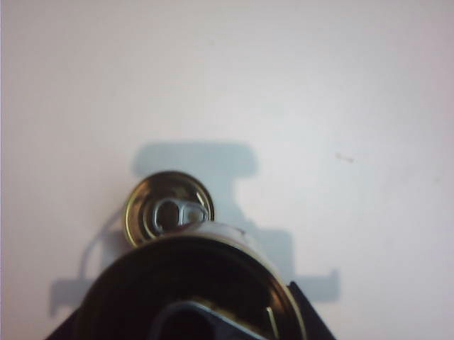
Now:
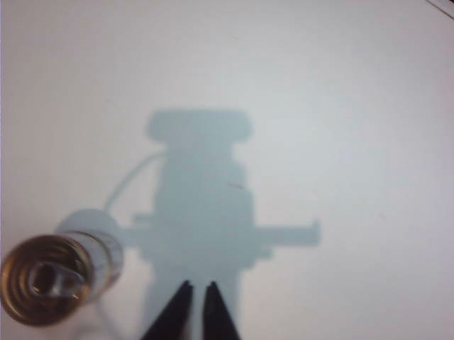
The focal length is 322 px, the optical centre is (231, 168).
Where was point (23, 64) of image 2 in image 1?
out of view
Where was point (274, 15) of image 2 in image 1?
out of view
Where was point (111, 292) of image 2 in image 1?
hidden
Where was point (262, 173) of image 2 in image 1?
[376, 151]
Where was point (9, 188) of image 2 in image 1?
[94, 122]
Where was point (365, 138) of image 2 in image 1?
out of view
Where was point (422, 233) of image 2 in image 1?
out of view
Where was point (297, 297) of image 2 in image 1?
[408, 300]
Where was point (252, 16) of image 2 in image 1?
out of view
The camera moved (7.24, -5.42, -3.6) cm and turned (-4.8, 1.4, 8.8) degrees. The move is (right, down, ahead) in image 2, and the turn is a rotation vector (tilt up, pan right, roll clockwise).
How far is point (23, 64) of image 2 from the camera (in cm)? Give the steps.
Match in image 1: out of view, so can't triangulate
Depth by eye ≈ 28.6 cm
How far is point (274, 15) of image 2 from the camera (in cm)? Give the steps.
Match in image 1: out of view, so can't triangulate
Depth by eye ≈ 30.4 cm
